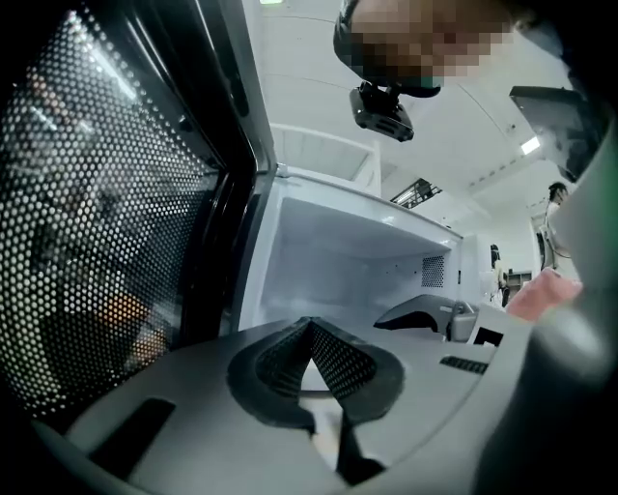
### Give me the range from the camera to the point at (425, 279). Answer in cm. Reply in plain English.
Estimated at 22.7 cm.

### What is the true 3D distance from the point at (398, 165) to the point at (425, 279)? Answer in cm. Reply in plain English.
Roughly 235.9 cm in a straight line.

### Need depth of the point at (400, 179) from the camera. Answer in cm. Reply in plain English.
373.1 cm.

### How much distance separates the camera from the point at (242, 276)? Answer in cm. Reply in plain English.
Around 11.0 cm.

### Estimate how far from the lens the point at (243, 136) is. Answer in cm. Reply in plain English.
The depth is 6.8 cm.

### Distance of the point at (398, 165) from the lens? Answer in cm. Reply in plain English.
Looks like 182.8 cm.

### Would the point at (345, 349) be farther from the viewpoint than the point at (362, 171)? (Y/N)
N

